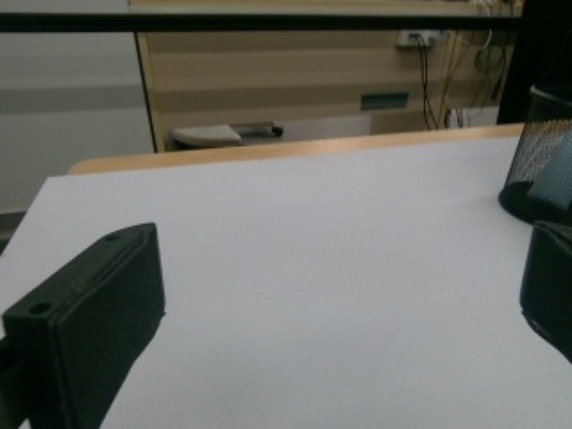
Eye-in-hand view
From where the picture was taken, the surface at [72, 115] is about 1263 millimetres away.
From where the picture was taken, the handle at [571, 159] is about 277 millimetres away.
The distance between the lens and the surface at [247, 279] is 251 millimetres.
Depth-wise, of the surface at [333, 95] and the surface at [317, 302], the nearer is the surface at [317, 302].
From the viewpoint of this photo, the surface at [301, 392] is 182 millimetres away.
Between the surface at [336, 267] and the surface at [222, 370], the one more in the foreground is the surface at [222, 370].
